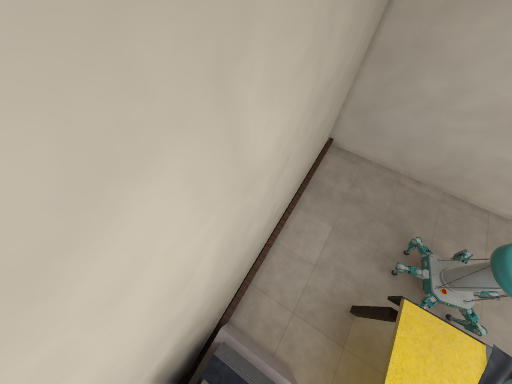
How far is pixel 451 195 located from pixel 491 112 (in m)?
1.02

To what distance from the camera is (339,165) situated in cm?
244.1

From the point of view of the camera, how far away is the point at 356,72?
1.80 meters

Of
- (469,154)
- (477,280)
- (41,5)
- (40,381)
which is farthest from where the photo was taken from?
(469,154)

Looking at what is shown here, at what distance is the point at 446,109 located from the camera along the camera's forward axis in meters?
1.68

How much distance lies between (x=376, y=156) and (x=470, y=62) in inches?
43.20

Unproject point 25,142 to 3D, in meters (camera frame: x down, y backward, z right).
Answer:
(-0.035, -0.142, -0.163)

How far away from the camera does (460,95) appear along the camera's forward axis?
1568mm

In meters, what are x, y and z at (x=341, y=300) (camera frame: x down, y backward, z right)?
(0.945, -1.750, 0.745)

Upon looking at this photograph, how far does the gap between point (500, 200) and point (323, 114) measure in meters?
2.21

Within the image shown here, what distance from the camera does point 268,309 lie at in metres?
1.72

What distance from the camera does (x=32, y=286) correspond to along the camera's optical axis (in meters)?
0.19

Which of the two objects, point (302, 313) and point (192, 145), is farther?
point (302, 313)

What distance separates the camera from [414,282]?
181.8 cm

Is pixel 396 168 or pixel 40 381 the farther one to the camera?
pixel 396 168

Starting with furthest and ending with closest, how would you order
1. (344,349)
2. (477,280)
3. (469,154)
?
1. (469,154)
2. (344,349)
3. (477,280)

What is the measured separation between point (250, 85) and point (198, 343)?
1529mm

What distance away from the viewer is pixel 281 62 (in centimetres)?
42.7

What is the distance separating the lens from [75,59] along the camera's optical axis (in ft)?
0.47

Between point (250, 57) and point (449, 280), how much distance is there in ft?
6.77

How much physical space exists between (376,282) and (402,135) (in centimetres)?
146.5

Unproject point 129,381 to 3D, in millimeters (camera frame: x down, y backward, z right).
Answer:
(511, -542, -341)

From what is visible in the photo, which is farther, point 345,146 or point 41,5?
point 345,146
